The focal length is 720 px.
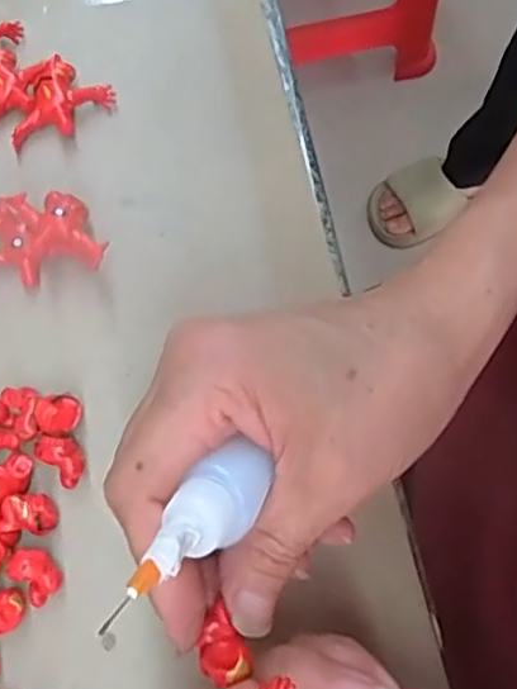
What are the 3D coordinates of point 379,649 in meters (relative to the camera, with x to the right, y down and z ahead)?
(0.044, 0.109, 0.278)

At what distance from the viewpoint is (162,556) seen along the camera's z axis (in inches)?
6.51

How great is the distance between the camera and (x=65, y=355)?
11.65 inches

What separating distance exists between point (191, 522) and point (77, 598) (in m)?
0.117

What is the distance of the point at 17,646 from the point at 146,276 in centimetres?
14.5

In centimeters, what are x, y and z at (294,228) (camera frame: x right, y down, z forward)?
(1.6, -5.3, 32.1)

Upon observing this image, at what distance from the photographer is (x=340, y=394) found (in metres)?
0.201

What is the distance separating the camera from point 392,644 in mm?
279

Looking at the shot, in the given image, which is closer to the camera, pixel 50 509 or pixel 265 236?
pixel 50 509

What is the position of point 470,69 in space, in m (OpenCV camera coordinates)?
(0.344, -0.450, 1.140)

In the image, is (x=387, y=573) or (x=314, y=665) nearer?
(x=314, y=665)

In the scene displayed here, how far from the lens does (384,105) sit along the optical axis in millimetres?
1144

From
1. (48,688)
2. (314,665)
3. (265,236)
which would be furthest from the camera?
(265,236)

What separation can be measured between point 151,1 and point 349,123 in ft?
2.752

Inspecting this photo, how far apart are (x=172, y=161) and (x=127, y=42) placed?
0.227ft

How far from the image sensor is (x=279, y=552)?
209 millimetres

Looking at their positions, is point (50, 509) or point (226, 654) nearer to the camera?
point (226, 654)

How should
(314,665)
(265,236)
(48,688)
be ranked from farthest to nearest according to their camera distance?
(265,236), (48,688), (314,665)

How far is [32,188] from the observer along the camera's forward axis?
0.310 m

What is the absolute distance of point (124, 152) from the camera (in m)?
0.318

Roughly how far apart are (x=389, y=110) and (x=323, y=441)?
3.448 ft

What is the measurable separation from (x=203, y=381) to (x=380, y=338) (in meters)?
0.053

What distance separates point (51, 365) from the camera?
0.294 meters
